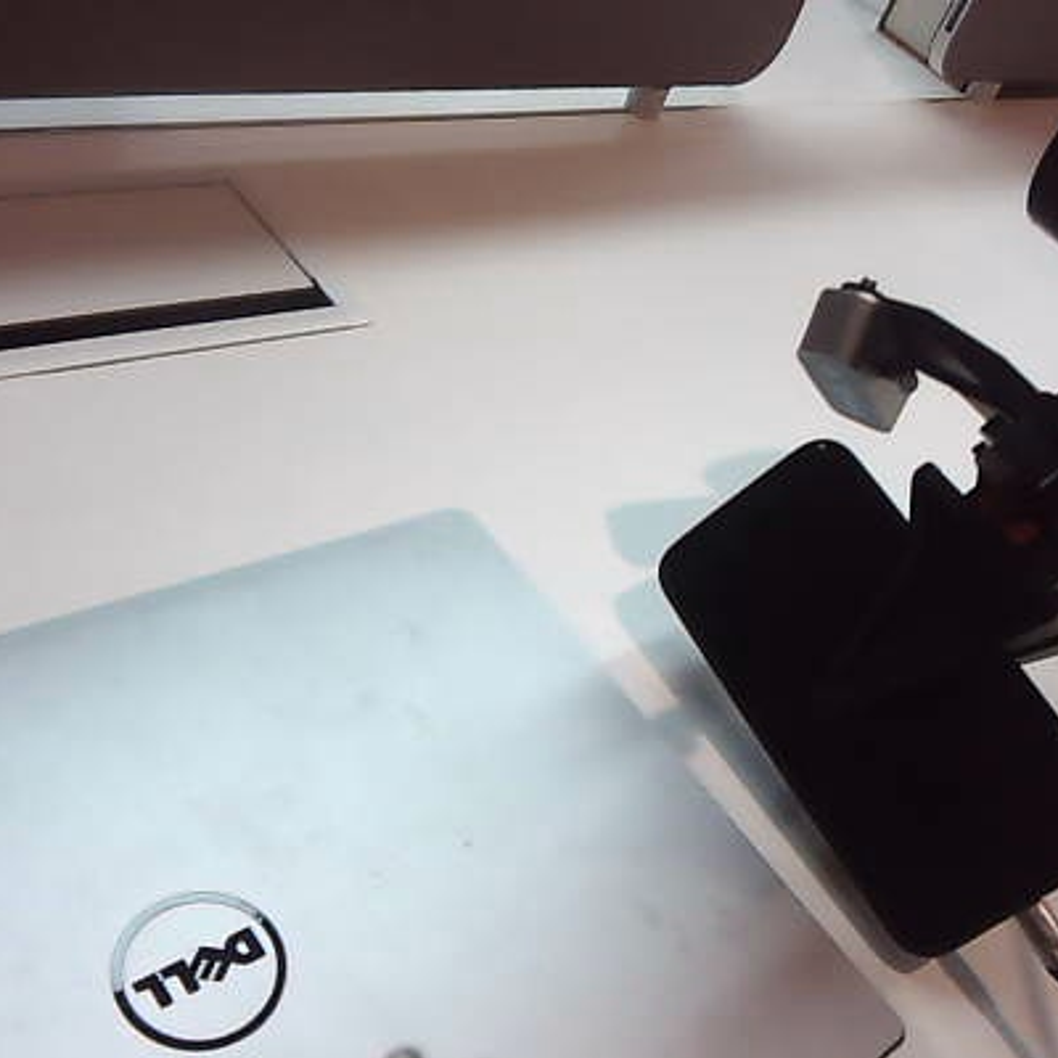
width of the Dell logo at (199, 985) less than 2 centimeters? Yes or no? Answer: no
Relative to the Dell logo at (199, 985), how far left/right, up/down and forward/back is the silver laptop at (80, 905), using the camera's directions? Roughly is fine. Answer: 3 centimeters left, 2 centimeters up, 0 centimeters forward
